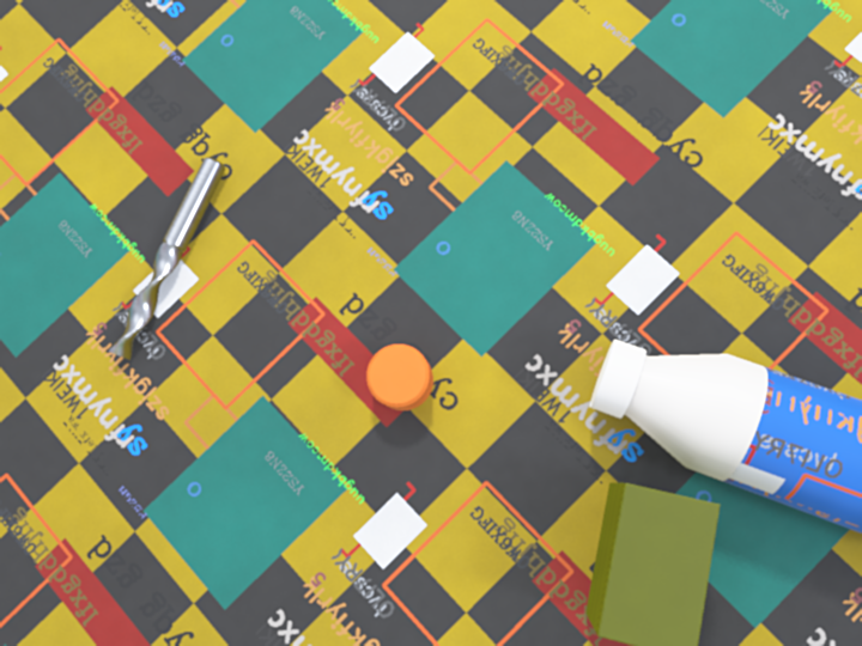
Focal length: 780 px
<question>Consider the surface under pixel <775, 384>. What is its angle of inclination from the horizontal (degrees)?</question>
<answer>40</answer>
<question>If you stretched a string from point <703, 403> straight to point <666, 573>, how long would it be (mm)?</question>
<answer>64</answer>
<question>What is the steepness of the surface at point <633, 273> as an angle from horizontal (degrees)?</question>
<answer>0</answer>
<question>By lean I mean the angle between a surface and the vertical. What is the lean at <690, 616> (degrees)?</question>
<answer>90</answer>
